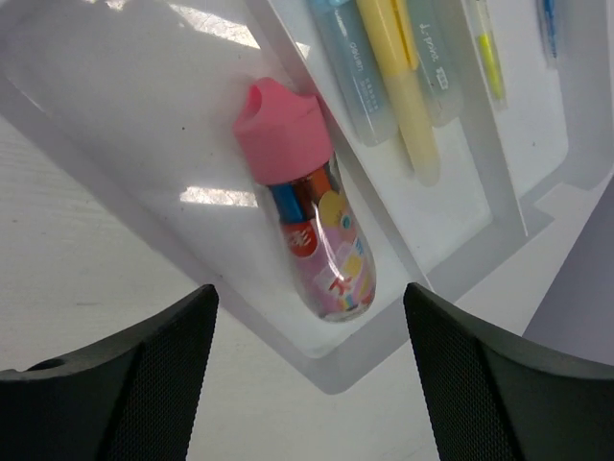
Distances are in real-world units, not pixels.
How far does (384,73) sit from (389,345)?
184mm

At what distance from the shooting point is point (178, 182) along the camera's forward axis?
0.190m

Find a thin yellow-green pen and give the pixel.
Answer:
(485, 51)

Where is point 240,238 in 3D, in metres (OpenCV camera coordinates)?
(-0.043, 0.001, 0.217)

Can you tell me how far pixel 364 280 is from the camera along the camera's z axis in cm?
21.0

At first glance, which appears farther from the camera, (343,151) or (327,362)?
(327,362)

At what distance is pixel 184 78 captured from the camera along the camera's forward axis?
17.0cm

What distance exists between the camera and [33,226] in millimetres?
175

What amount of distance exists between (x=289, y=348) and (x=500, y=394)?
21.1 cm

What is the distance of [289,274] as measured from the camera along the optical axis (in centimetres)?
24.2

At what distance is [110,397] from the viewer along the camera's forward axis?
7.1cm

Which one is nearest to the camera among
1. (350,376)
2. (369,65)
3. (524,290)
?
(369,65)

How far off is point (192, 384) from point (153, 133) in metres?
0.117

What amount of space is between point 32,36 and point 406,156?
7.50 inches

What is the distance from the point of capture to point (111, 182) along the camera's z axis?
17.9 cm

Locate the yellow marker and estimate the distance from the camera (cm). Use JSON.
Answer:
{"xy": [398, 85], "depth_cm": 19.1}

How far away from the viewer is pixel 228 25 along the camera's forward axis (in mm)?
167

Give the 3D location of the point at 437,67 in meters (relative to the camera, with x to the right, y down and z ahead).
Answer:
(0.066, -0.091, 0.202)

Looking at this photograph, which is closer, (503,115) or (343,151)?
(343,151)
